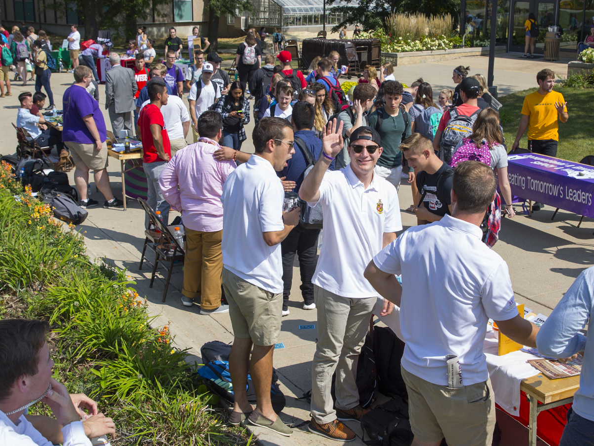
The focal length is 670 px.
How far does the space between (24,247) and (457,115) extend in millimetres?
4811

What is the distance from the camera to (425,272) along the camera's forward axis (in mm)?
2866

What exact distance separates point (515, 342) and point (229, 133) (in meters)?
5.42

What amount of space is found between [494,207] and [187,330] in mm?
2776

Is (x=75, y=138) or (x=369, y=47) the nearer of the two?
(x=75, y=138)

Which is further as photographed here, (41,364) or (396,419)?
(396,419)

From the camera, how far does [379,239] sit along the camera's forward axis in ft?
13.3

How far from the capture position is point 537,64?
2390 centimetres

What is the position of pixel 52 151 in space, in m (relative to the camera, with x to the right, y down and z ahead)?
(-3.65, -1.06, 10.20)

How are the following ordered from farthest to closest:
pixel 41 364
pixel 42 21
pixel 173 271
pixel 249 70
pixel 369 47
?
pixel 42 21
pixel 369 47
pixel 249 70
pixel 173 271
pixel 41 364

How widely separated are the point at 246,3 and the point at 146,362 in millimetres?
34316

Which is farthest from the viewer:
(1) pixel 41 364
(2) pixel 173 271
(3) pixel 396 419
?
(2) pixel 173 271

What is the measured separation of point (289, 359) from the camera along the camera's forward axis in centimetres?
509

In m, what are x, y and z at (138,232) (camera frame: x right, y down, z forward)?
(-1.91, 0.11, 8.18)

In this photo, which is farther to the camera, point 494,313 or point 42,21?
point 42,21

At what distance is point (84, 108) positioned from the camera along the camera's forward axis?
8.44 meters

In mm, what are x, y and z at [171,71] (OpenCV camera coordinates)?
(-2462, -2967, 13279)

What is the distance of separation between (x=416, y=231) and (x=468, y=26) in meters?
27.9

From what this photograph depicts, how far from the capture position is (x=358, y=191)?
3.97 m

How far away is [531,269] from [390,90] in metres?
2.55

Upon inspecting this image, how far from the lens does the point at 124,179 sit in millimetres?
9083

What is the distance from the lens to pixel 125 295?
5377 mm

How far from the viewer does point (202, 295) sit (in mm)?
5897
